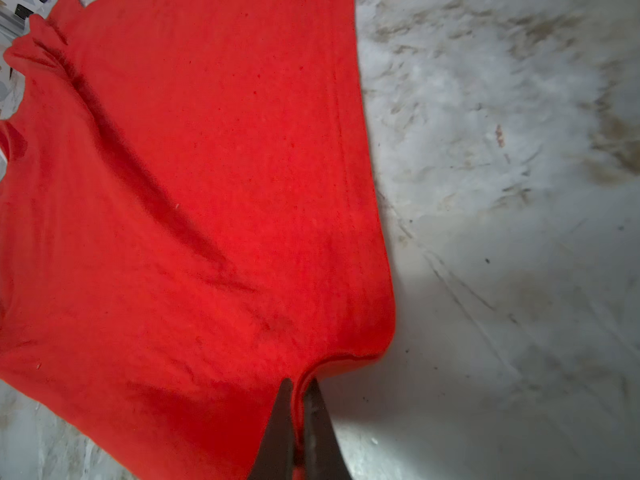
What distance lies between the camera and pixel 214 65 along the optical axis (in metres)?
0.19

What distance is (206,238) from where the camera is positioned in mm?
162

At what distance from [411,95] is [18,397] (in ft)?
1.42

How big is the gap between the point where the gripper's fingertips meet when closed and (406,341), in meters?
0.05

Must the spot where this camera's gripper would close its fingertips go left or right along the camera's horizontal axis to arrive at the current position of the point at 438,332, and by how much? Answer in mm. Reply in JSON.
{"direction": "right", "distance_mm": 56}

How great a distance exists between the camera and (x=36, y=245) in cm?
27.8

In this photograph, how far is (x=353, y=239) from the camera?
0.13 m

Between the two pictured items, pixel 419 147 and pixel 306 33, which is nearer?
pixel 419 147

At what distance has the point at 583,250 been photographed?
101 mm

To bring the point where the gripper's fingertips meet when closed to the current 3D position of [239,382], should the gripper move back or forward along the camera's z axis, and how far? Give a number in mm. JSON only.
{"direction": "forward", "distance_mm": 43}

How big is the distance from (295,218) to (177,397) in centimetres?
12.0

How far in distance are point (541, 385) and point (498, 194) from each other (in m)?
0.07

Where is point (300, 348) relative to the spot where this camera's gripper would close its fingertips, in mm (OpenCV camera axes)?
(-1, 0, 35)

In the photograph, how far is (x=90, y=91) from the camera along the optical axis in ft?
0.92

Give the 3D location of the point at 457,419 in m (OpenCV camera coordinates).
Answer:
(0.051, 0.063, 0.106)

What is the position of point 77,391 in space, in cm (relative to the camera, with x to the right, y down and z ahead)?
(-18.9, 11.0, 19.5)

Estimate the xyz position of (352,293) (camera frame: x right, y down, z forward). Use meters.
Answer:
(0.014, 0.023, 0.126)

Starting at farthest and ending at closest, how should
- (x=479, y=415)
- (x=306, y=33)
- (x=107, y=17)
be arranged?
(x=107, y=17)
(x=306, y=33)
(x=479, y=415)

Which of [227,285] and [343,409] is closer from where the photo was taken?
[343,409]

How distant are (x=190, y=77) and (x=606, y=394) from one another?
275 millimetres

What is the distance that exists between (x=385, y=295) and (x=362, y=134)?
0.08 meters

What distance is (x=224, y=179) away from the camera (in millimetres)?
166

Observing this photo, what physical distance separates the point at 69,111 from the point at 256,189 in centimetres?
29.9

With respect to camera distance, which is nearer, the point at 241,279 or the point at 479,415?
the point at 479,415

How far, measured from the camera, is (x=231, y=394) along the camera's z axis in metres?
0.14

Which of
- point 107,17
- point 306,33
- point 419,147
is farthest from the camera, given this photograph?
point 107,17

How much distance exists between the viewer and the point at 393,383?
116 mm
